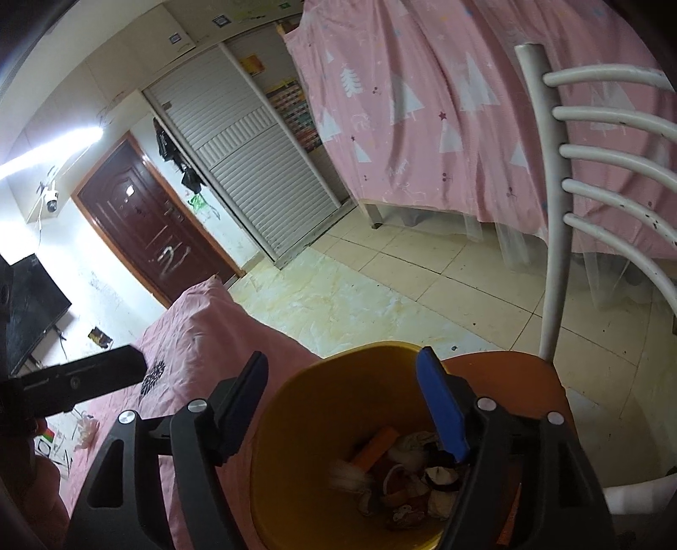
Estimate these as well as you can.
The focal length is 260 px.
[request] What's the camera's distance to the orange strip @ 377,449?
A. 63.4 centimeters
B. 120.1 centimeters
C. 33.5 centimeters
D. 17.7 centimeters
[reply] C
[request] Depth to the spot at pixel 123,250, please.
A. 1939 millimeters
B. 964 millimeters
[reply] A
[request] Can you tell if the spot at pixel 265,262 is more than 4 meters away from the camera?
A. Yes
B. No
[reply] B
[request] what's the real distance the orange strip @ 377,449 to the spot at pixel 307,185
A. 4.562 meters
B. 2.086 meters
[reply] B
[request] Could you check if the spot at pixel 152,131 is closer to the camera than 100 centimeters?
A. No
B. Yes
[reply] A
